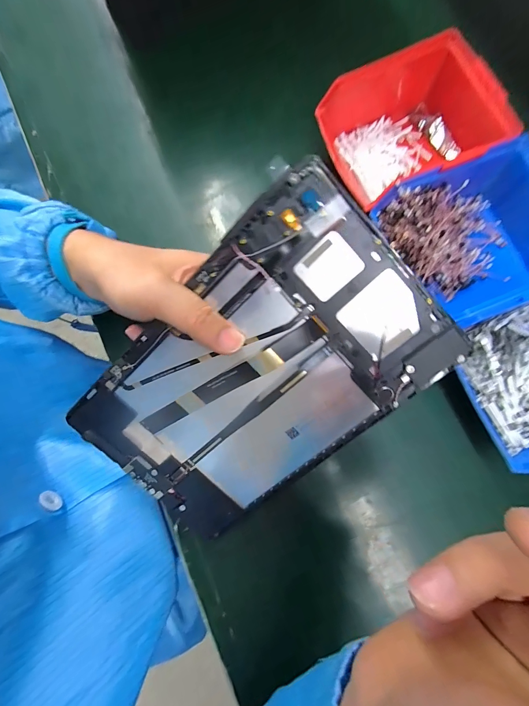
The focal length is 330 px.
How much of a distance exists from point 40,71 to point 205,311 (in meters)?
0.521

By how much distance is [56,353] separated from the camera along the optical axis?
31.2 centimetres

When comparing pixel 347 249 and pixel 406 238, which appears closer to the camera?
pixel 347 249

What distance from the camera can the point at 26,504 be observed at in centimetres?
26.7

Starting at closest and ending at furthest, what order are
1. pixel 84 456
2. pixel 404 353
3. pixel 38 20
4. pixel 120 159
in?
pixel 404 353
pixel 84 456
pixel 120 159
pixel 38 20

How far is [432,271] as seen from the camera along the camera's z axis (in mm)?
291

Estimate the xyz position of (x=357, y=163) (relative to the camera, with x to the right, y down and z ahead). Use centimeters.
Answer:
(9.3, -19.0, 32.7)

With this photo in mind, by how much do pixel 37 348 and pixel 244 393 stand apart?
0.686 ft

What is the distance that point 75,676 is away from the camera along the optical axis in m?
0.213

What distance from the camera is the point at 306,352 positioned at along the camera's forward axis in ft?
0.686

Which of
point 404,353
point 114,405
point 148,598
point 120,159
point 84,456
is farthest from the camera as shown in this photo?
point 120,159

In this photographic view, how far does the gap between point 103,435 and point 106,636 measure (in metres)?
0.147

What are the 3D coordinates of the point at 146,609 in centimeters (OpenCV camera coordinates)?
(-9.8, 21.2, 27.0)

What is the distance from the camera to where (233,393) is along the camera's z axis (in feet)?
0.732

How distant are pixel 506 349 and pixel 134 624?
381 mm

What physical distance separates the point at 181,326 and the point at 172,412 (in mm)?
73

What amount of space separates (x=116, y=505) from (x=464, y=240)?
0.425 meters

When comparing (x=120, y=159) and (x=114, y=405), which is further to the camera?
(x=120, y=159)

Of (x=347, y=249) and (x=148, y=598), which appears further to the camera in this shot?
(x=148, y=598)

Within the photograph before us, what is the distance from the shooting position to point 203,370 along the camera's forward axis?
222mm

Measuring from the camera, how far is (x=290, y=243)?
189mm

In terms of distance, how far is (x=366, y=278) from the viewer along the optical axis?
19.4 cm

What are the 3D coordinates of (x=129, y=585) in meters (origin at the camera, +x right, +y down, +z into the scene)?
(-0.116, 0.199, 0.280)
